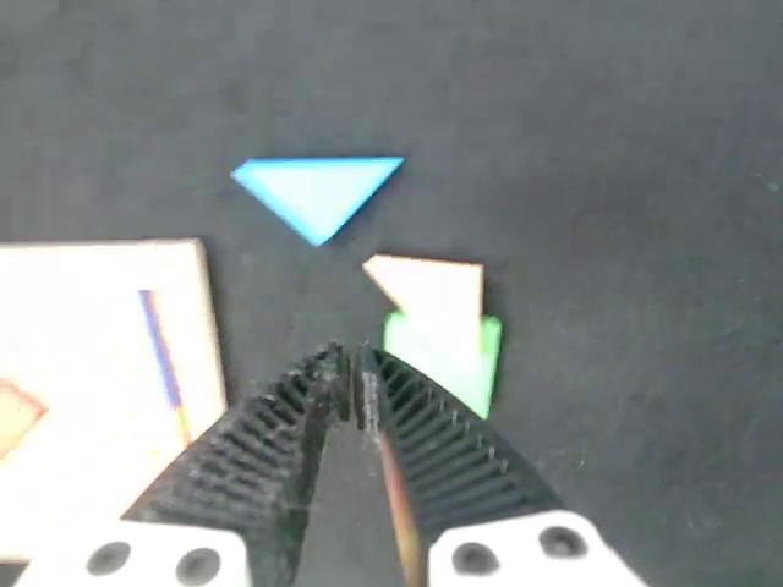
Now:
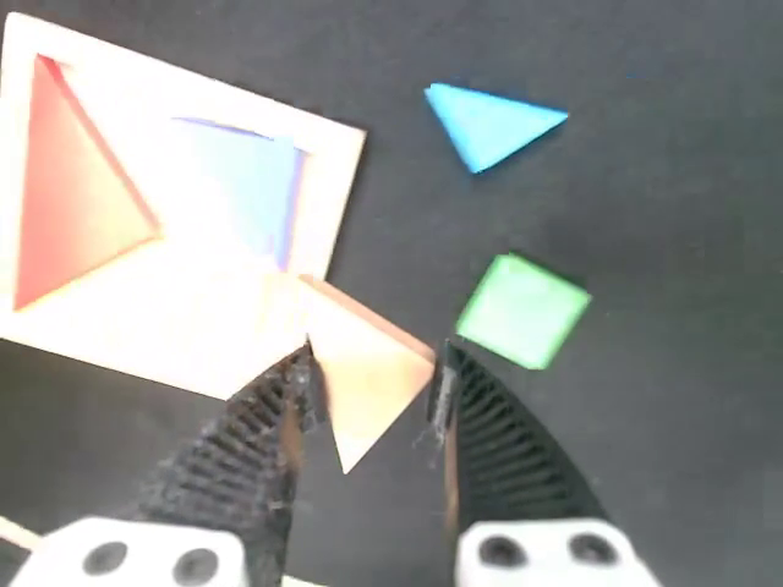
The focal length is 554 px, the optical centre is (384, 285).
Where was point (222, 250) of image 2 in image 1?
[112, 410]
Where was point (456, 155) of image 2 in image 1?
[300, 232]
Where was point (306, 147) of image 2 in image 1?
[149, 286]
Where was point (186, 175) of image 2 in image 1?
[47, 352]
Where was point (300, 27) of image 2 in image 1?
[88, 170]
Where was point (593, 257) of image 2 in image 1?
[496, 280]
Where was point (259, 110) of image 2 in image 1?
[86, 264]
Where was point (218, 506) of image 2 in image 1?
on the gripper
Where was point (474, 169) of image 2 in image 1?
[321, 240]
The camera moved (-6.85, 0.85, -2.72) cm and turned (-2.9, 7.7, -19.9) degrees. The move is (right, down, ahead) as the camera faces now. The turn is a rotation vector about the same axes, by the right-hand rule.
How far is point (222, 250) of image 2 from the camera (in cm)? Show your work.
Match in image 1: (112, 410)
Lens distortion: small
Corrected for the turn = (112, 410) rotated by (2.9, -7.7, 19.9) degrees = (-9, 270)
Disparity in x = -9 - 222 = -231 px
Pixels from centre = -9 - 384 = -393 px
Depth = (focal length · move right - pixels from centre · move ahead) / disparity = (554 · (-6.85) - (-393) · (-2.72)) / (-231) = (-3794.9 - 1068.96) / (-231) = -4863.86 / (-231) = 21.1 cm
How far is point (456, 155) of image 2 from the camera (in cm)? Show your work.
Match in image 1: (300, 232)
Lens distortion: small
Corrected for the turn = (300, 232) rotated by (2.9, -7.7, 19.9) degrees = (252, 163)
Disparity in x = 252 - 456 = -204 px
Pixels from centre = 252 - 384 = -132 px
Depth = (focal length · move right - pixels from centre · move ahead) / disparity = (554 · (-6.85) - (-132) · (-2.72)) / (-204) = (-3794.9 - 359.04) / (-204) = -4153.94 / (-204) = 20.4 cm
